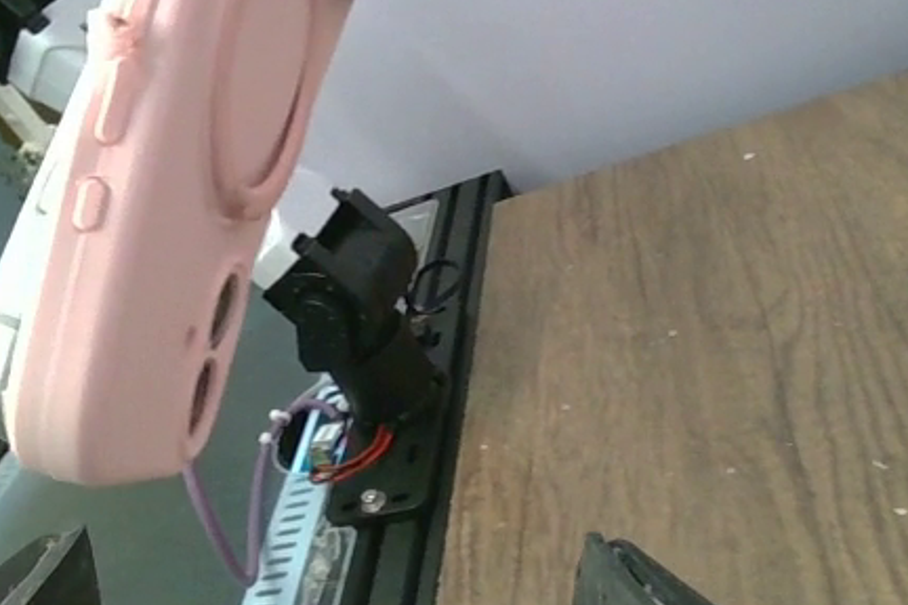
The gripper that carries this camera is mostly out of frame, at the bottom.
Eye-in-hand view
| TCP delta to the pink soft phone case seen at x=219, y=17 (cm) | left by 1.9, then up by 5.8, then forward by 5.4 |
